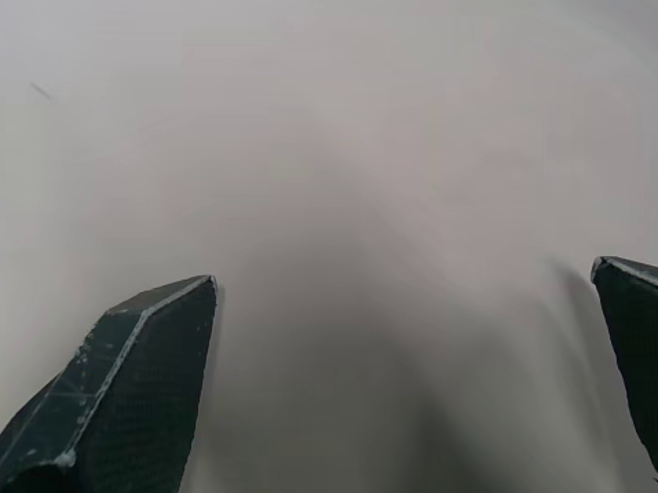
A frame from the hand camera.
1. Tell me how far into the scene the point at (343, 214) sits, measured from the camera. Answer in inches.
Approximately 4.7 inches.
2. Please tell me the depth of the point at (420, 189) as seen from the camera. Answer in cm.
The point at (420, 189) sits about 12.4 centimetres away.
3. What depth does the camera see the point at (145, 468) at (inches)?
Around 2.7 inches.
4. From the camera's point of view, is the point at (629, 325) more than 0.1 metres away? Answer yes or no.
no
